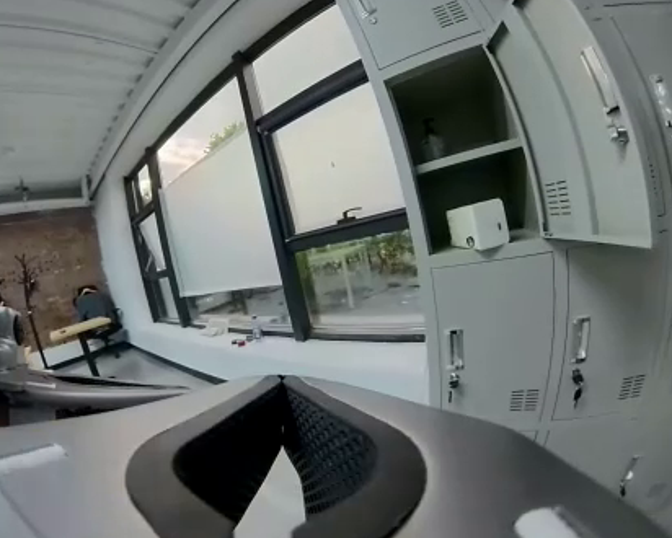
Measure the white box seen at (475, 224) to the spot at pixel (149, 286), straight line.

roughly 3.81 meters

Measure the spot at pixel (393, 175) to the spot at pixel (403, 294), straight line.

roughly 0.66 meters

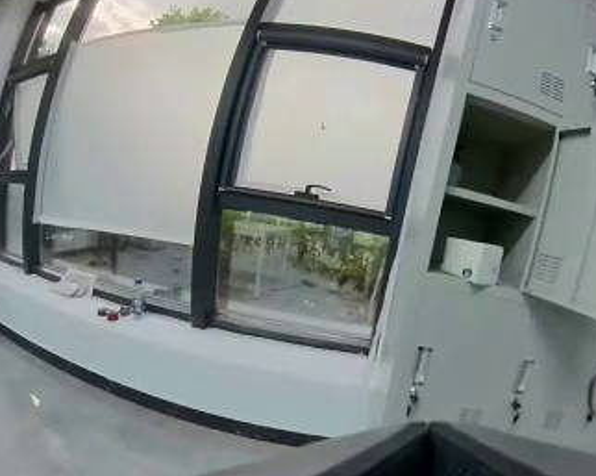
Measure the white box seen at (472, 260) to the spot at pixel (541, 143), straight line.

roughly 0.41 meters

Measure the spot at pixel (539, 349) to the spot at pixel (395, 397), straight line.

roughly 0.40 meters

